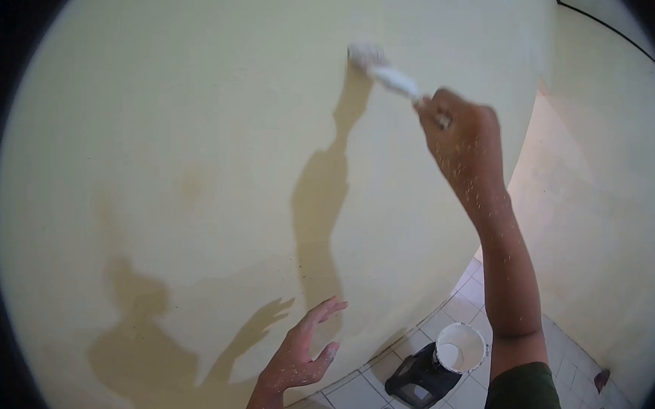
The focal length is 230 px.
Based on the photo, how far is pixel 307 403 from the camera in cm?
101.4

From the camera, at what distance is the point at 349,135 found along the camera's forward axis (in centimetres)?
32.2

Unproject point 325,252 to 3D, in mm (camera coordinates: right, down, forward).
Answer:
(-5, 91, 431)

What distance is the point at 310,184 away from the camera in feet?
1.089

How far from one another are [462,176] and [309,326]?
26.2cm

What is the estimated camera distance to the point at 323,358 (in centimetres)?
27.1

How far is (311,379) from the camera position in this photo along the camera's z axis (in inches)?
9.68

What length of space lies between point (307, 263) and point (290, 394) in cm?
112.9

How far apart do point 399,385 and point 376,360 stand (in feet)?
1.022

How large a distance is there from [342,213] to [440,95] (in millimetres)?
269

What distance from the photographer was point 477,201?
0.181m

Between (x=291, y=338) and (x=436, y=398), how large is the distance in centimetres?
124.4

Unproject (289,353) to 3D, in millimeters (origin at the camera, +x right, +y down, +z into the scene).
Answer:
(-57, 207, 270)

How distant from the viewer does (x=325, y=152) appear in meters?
0.317

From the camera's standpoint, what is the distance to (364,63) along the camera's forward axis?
0.824 feet

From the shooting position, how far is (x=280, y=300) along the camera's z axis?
1.441 ft

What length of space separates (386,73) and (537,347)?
41.7 cm

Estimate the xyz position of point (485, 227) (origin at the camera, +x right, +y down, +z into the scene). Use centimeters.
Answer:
(15.3, 2.0, 18.6)
